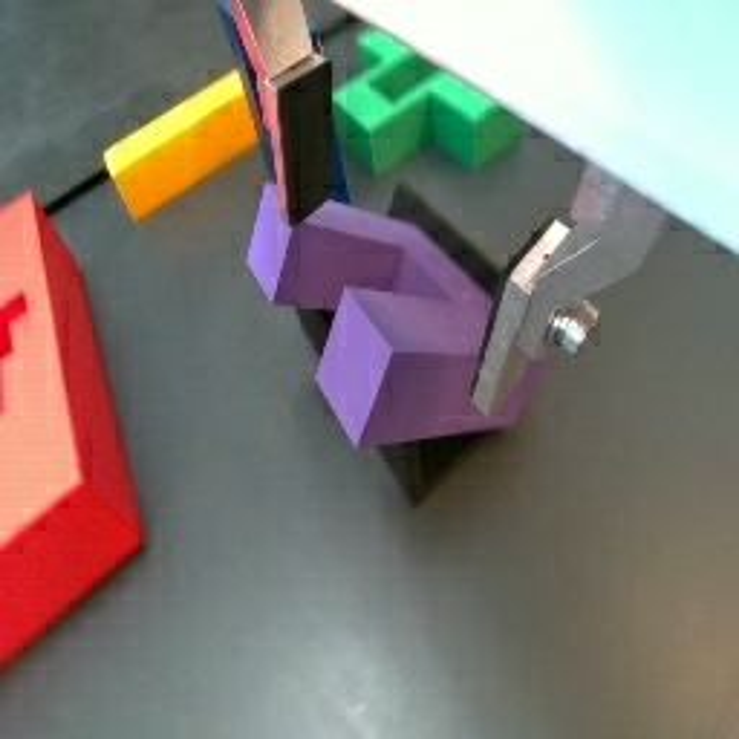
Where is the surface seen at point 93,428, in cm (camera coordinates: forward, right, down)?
(23.3, -13.9, 2.2)

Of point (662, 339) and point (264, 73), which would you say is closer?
point (264, 73)

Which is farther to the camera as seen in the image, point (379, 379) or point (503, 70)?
point (379, 379)

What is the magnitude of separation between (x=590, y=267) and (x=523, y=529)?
12.6 cm

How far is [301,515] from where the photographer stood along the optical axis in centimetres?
22.5

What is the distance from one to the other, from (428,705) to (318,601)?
57 millimetres

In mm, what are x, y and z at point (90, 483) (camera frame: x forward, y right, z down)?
(200, -121, 37)

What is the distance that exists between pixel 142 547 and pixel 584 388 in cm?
23.5

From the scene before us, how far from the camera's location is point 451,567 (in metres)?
0.199

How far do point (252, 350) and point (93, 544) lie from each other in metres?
0.118

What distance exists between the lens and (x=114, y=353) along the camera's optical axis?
0.310 metres

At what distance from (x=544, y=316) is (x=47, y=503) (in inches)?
7.93

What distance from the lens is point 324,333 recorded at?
0.744 feet

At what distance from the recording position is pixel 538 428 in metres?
0.222

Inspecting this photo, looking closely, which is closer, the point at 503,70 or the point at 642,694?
the point at 503,70

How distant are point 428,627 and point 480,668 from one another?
2.3 cm

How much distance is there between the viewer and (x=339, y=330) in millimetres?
159

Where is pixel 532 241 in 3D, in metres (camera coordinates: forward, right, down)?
(0.112, 0.043, -0.025)

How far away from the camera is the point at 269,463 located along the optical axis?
24.3 cm

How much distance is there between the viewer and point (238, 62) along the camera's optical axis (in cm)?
32.5

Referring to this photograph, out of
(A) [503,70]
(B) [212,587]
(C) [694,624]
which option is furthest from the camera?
(B) [212,587]

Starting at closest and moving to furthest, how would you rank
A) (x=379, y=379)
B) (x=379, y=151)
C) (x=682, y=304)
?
(x=379, y=379) → (x=682, y=304) → (x=379, y=151)

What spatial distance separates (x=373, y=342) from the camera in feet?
0.478
